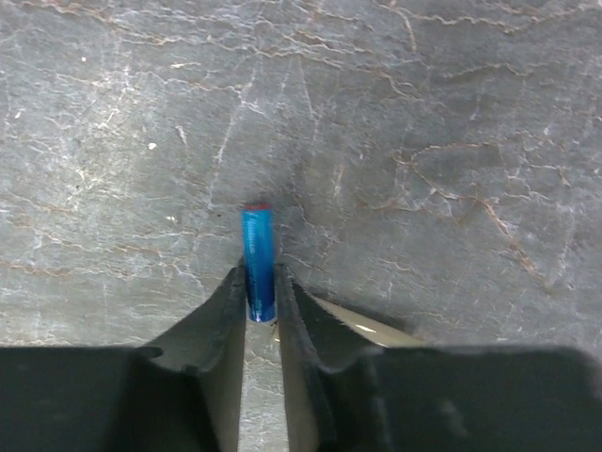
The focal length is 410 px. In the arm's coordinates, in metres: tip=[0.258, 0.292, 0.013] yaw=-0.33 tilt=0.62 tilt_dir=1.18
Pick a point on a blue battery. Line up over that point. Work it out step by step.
Blue battery: pixel (257, 214)
Going straight down, the gripper lands at: (261, 273)
Offset right in the image: about -0.001 m
Offset up in the image: about 0.024 m
Image right, in the arm's axes = (cos(yaw), sin(yaw)) = (cos(-0.33), sin(-0.33)) = (0.946, -0.324)
Image up, in the arm's axes = (-sin(yaw), cos(yaw)) = (0.324, 0.946)
Move = offset right * image right + offset up * image up = -0.001 * (0.946, -0.324) + 0.024 * (0.324, 0.946) = (0.007, 0.023) m
New position = tip + move = (0.258, 0.292) + (0.007, 0.023) = (0.265, 0.315) m
Length of the move = sqrt(0.007^2 + 0.023^2) = 0.024 m
Lined up already (within 0.02 m)? 0.024 >= 0.02, so no
